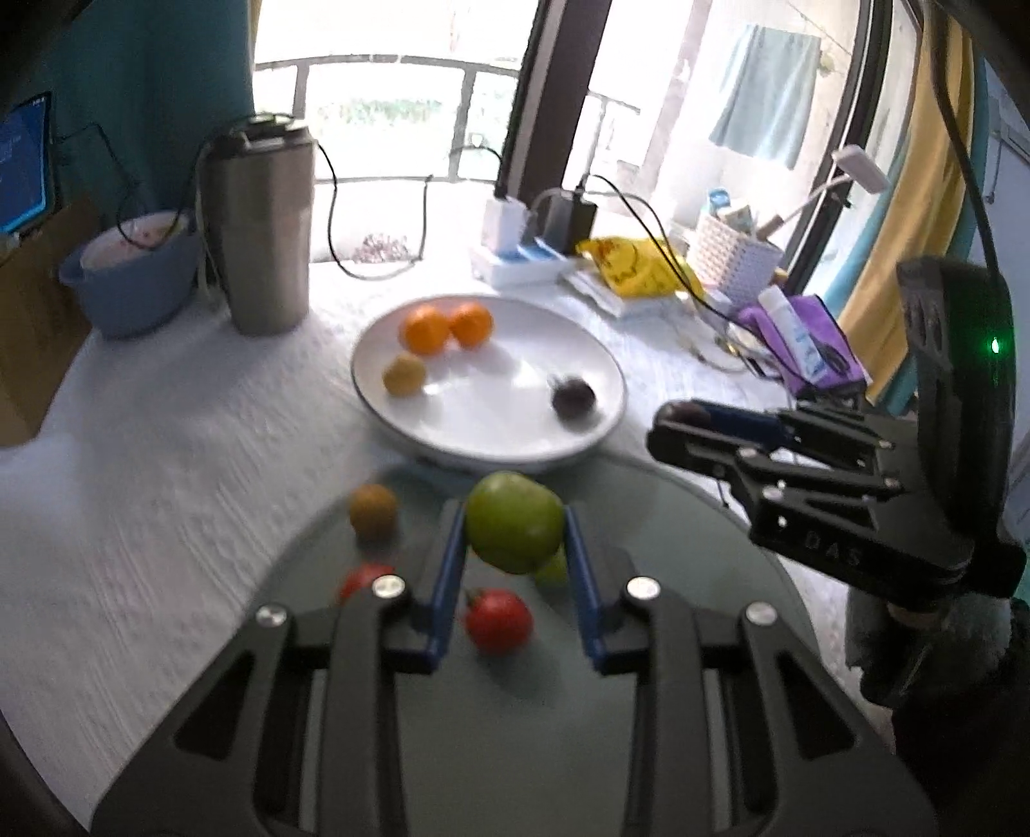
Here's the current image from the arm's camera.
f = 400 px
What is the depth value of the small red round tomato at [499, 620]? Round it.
About 14 centimeters

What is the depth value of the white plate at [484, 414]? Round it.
About 24 centimeters

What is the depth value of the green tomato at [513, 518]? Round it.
About 11 centimeters

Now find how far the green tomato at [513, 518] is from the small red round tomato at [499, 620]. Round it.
About 6 centimeters

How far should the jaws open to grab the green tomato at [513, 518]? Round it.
About 3 centimeters

